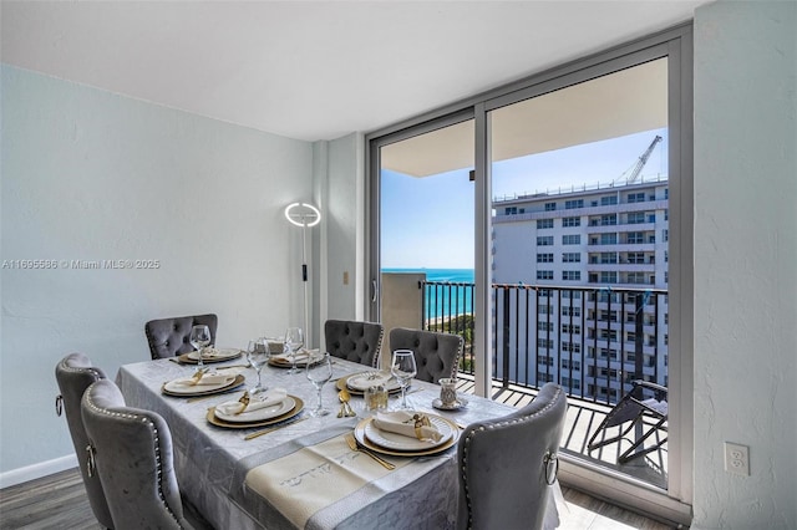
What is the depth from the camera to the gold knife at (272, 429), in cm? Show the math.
Edges: (243, 439), (309, 416)
Physical size parallel to the image plane ~ 20.8 cm
Size in the image = sqrt((309 - 243)**2 + (439 - 416)**2) = 70 px
Focal length ~ 400 px
Depth = focal length * physical size / size in the image = 400 * 20.8 / 70 = 118.9 cm
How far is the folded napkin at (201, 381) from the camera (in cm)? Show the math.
Edges: (175, 381), (234, 379)
Physical size parallel to the image plane ~ 24.4 cm
Size in the image = sqrt((234 - 175)**2 + (381 - 379)**2) = 59 px
Depth = focal length * physical size / size in the image = 400 * 24.4 / 59 = 165.4 cm
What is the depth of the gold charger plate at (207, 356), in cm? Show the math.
Edges: (177, 356), (243, 355)
Physical size parallel to the image plane ~ 34.8 cm
Size in the image = sqrt((243 - 177)**2 + (356 - 355)**2) = 66 px
Depth = focal length * physical size / size in the image = 400 * 34.8 / 66 = 210.9 cm
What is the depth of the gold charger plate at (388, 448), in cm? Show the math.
Edges: (352, 436), (460, 432)
Physical size parallel to the image plane ~ 28.9 cm
Size in the image = sqrt((460 - 352)**2 + (436 - 432)**2) = 108 px
Depth = focal length * physical size / size in the image = 400 * 28.9 / 108 = 107.0 cm
